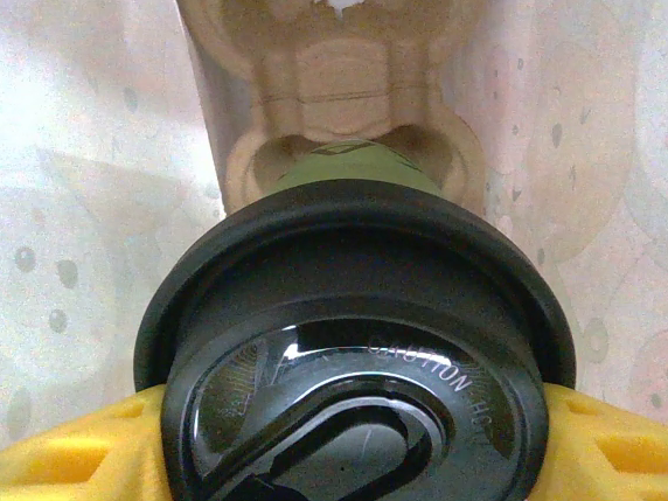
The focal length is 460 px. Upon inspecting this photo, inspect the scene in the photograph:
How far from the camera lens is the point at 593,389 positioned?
11.8cm

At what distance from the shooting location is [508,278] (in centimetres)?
8.0

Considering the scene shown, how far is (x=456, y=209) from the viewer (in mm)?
79

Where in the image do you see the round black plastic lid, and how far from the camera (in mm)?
(354, 352), 70 mm

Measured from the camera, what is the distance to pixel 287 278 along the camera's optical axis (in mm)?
71

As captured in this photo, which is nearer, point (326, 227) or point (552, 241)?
point (326, 227)

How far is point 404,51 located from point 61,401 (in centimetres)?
15.9

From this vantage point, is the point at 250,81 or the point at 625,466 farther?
the point at 250,81

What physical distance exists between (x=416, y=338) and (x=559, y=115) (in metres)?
0.100

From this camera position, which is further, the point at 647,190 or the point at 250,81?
the point at 250,81

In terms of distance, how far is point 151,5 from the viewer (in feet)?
0.471

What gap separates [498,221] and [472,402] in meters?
0.134

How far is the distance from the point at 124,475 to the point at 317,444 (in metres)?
0.029

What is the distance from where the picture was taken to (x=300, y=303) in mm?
66

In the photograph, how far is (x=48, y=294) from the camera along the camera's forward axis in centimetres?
10.6

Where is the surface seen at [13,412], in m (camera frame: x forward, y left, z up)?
(0.096, 0.066, -0.033)

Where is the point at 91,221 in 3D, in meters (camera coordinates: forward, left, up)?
(0.121, 0.063, 0.008)

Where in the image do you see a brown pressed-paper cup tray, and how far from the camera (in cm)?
(348, 70), 17.5 cm

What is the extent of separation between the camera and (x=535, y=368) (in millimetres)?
75
